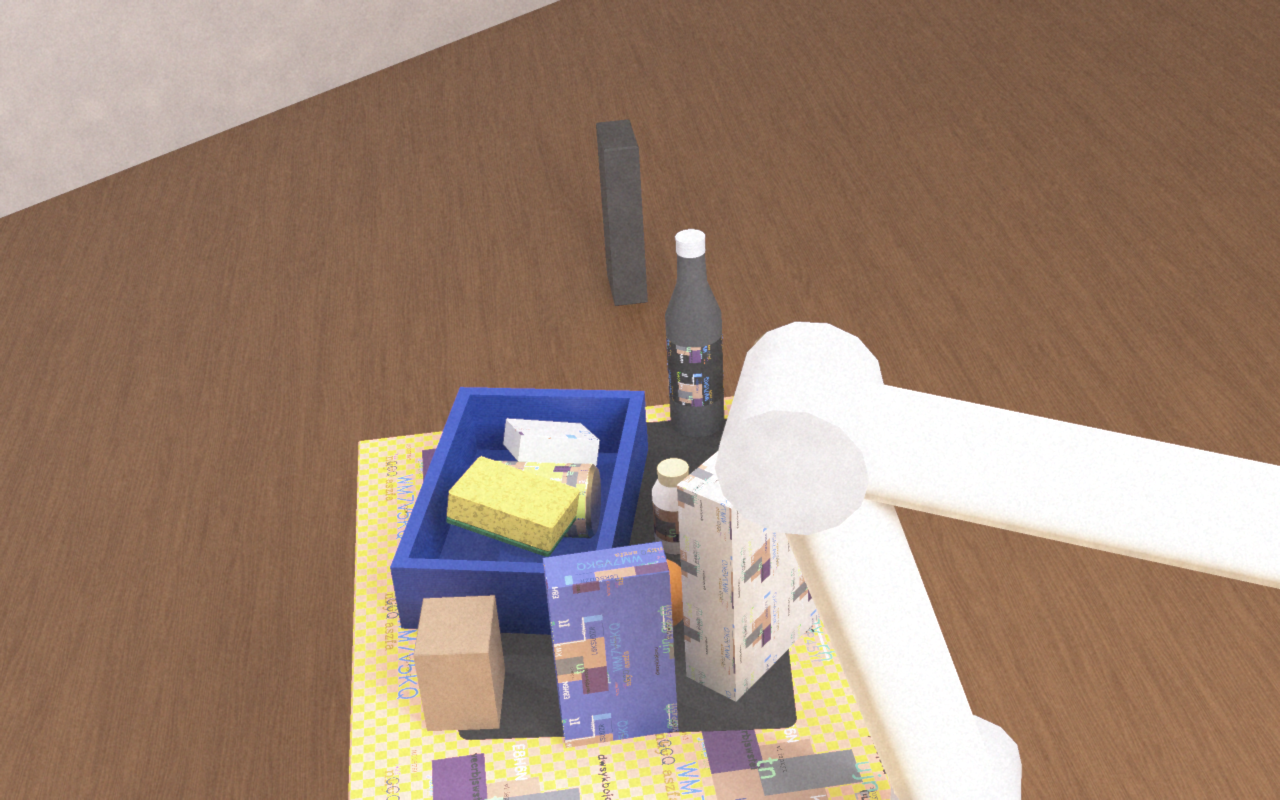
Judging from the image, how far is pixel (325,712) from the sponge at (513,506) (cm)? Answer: 135 cm
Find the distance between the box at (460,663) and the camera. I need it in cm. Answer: 130 cm
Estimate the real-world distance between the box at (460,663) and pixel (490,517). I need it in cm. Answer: 18 cm
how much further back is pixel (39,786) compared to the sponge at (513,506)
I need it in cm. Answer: 110 cm
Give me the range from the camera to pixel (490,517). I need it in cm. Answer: 144 cm
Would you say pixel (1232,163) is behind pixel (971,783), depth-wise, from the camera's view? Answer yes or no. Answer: yes
